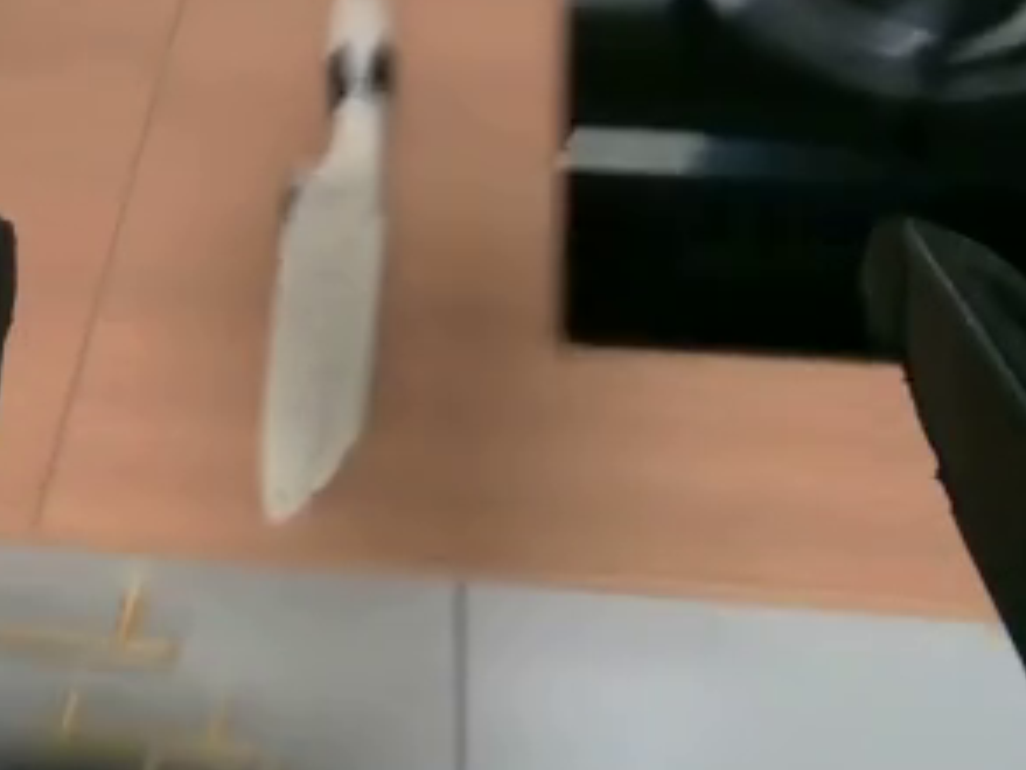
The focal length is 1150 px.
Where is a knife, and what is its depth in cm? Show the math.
Pixel: (334, 222)
Edges: (282, 245), (383, 254)
Apparent size = sqrt((383 - 282)^2 + (254 - 245)^2) = 101 px
Physical size ≈ 3.9 cm
Depth = focal length * physical size / apparent size = 1150 * 3.9 / 101 = 44.4 cm
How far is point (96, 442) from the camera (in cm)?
41.1
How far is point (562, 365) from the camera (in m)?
0.413
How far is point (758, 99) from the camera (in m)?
0.467
